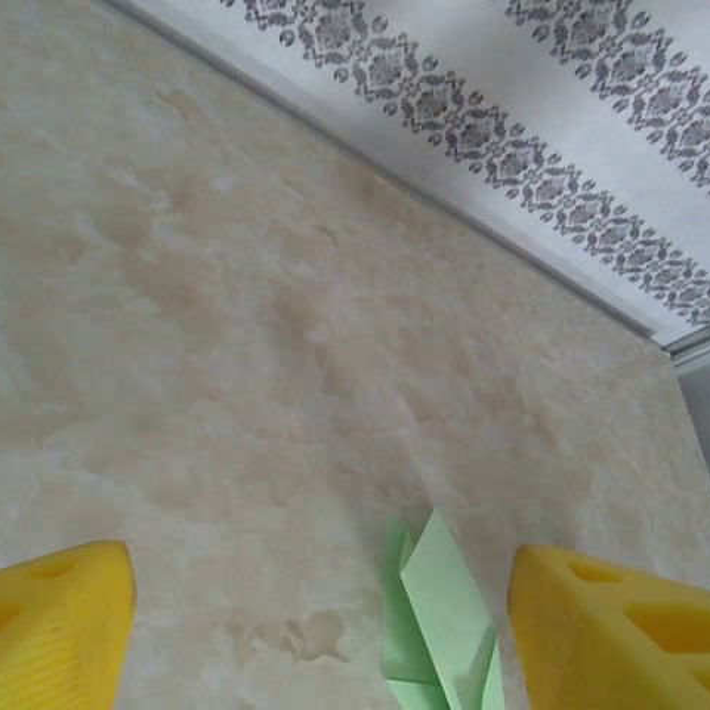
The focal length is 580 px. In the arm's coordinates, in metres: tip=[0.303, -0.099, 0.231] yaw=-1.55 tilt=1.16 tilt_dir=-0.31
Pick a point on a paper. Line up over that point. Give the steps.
Paper: pixel (440, 642)
Going straight down, the gripper lands at: (13, 676)
Gap right in the image ≈ 0.236 m
Gap up in the image ≈ 0.031 m
Image right, in the arm's axes = (cos(yaw), sin(yaw)) = (cos(-1.55), sin(-1.55)) = (0.021, -1.000)
Image up, in the arm's axes = (-sin(yaw), cos(yaw)) = (1.000, 0.021)
Move = gap right * image right + gap up * image up = 0.236 * (0.021, -1.000) + 0.031 * (1.000, 0.021) = (0.036, -0.235) m
Target = tip + move = (0.303, -0.099) + (0.036, -0.235) = (0.339, -0.334) m
Distance to move = sqrt(0.036^2 + (-0.235)^2) = 0.238 m
Already lined up (within 0.02 m)? 0.238 >= 0.02, so no
